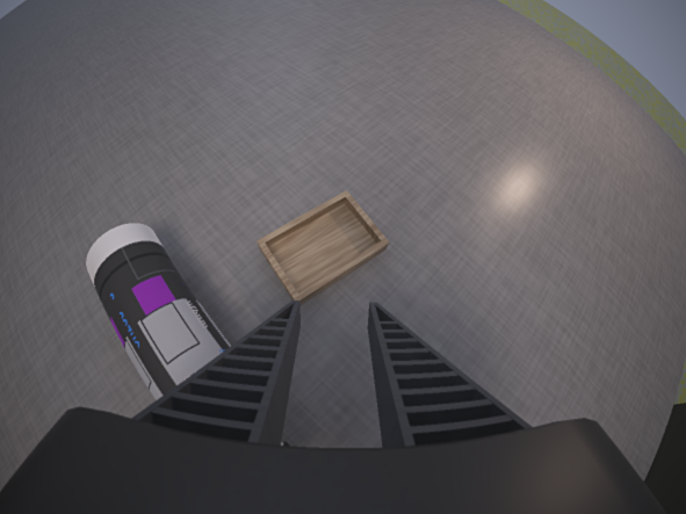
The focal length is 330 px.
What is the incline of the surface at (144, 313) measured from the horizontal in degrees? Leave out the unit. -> 5
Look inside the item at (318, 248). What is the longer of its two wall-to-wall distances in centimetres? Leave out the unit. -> 6.1
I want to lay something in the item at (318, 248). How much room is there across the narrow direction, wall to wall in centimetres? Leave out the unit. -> 3.9
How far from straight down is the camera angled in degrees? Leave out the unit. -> 23
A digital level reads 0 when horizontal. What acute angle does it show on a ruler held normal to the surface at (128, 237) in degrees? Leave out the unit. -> 57
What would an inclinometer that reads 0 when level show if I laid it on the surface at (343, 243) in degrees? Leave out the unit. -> 0
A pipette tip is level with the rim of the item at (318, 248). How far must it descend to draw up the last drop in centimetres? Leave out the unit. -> 0.8
